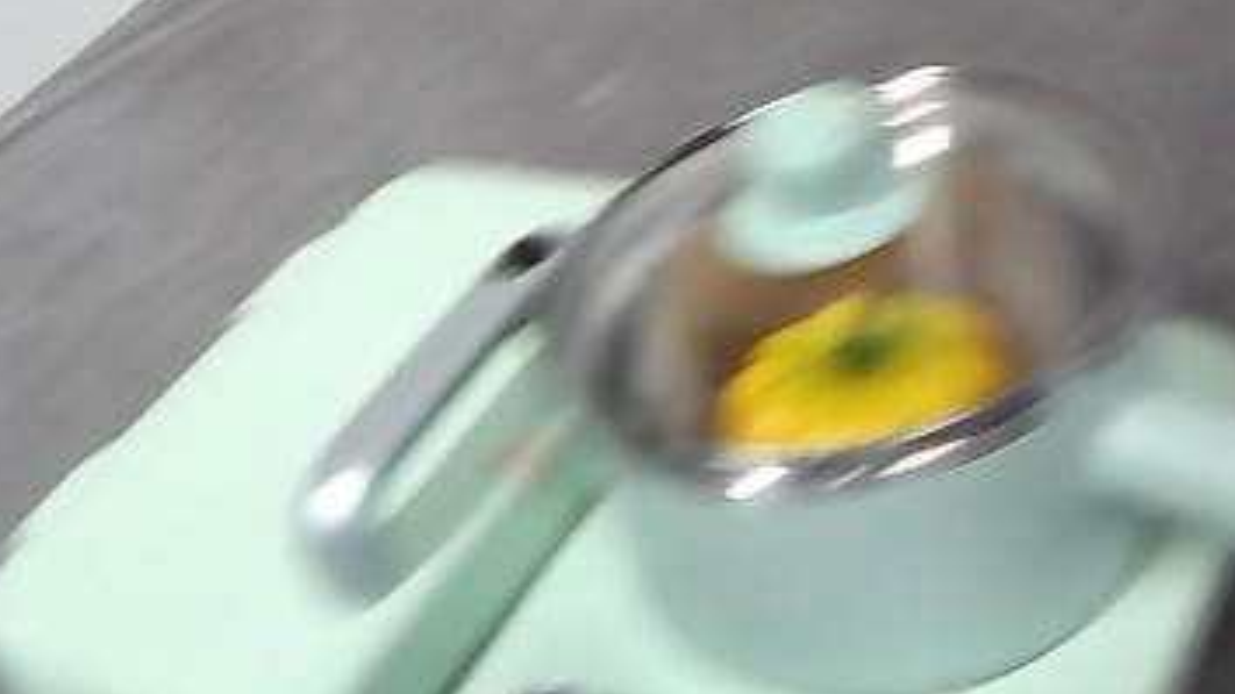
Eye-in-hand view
Prompt: Report the longest visible dimension of the lid at x=852, y=287. A rough figure will do.
Response: 155 mm

